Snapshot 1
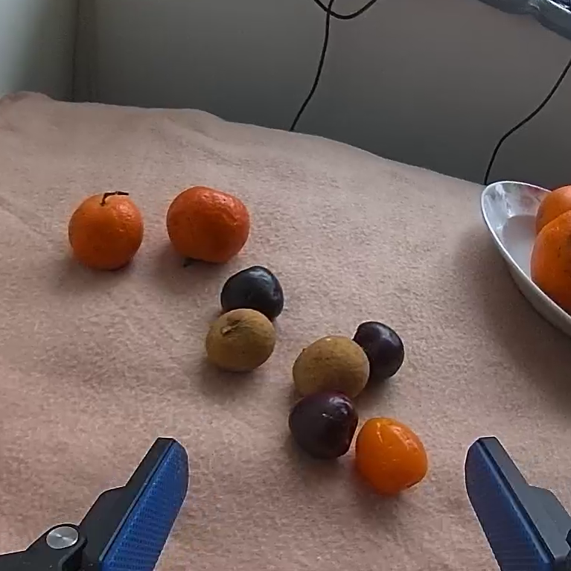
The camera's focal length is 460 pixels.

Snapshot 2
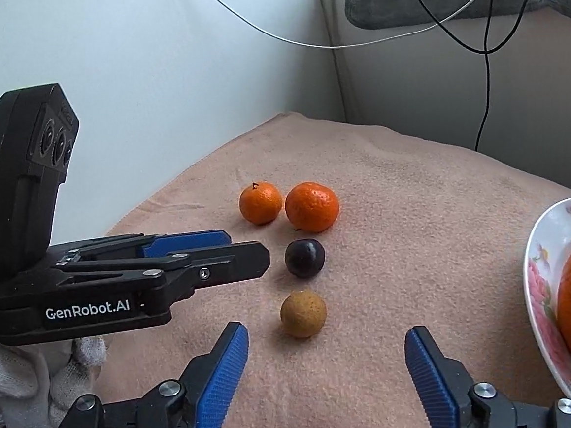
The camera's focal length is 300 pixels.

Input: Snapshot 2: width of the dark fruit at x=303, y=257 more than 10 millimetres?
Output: Yes.
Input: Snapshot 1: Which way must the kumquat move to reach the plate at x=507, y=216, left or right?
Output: Right.
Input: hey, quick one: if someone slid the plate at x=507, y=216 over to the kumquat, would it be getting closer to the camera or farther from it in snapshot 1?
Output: Closer.
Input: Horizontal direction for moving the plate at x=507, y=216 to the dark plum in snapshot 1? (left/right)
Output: Left.
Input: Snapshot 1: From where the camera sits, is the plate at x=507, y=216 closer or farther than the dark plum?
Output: Farther.
